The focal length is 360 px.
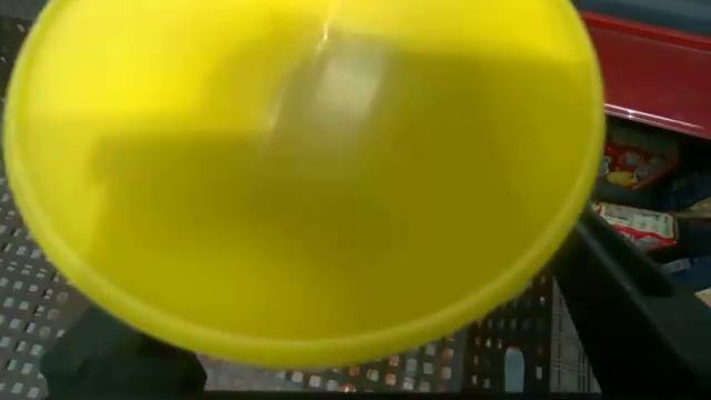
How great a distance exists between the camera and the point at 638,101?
6.81 inches

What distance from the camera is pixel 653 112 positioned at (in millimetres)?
174

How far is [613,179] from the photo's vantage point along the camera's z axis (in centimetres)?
54.8

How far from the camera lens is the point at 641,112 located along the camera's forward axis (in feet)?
0.58

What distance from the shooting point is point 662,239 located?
1.487 feet

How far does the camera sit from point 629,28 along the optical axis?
157 mm

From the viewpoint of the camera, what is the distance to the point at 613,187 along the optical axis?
1.807 ft

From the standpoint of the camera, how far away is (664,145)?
0.50 meters
